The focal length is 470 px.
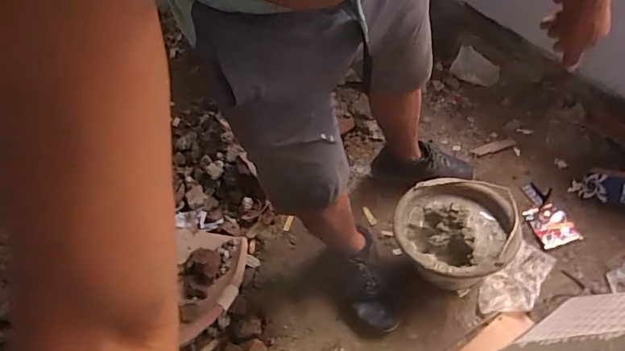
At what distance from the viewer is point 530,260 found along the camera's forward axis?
1.08 meters

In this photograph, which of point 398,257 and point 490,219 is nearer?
point 490,219

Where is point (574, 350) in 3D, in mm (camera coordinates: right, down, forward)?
(372, 248, 662)

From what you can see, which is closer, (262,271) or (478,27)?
(262,271)

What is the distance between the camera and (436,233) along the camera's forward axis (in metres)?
1.02

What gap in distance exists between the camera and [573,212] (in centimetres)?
111.9

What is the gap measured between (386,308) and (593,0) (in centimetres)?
72.0

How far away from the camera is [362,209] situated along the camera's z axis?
3.990 feet

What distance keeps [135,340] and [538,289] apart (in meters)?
0.99

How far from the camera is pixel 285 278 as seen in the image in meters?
1.14

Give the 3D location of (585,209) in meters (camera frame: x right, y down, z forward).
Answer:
(0.655, 0.082, 1.122)

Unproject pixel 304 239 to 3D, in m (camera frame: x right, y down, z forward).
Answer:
(-0.019, 0.161, 1.171)

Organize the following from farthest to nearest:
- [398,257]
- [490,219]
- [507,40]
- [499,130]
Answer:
[507,40]
[499,130]
[398,257]
[490,219]

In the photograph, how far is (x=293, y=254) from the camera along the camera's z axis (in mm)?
1165

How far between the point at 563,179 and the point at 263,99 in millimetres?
941

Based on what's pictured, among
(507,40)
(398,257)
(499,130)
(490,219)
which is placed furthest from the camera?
(507,40)

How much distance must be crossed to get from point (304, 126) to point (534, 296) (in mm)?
715

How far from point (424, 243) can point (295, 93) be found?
568 mm

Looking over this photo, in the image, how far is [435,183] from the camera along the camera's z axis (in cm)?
107.5

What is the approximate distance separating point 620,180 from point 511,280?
35.3 centimetres

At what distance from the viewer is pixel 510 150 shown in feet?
4.18

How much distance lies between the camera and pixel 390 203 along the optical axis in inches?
46.85
